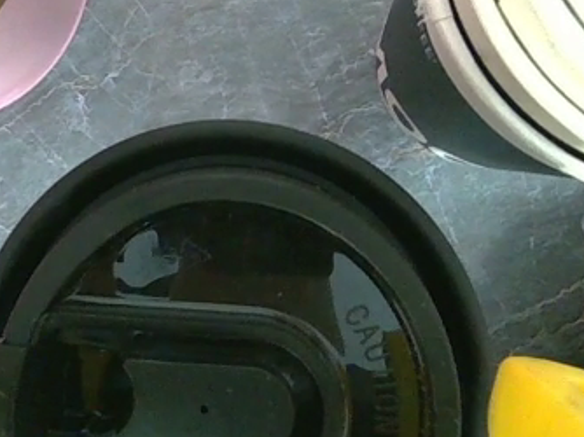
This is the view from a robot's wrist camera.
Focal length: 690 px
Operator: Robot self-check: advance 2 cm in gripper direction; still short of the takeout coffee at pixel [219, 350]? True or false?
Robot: False.
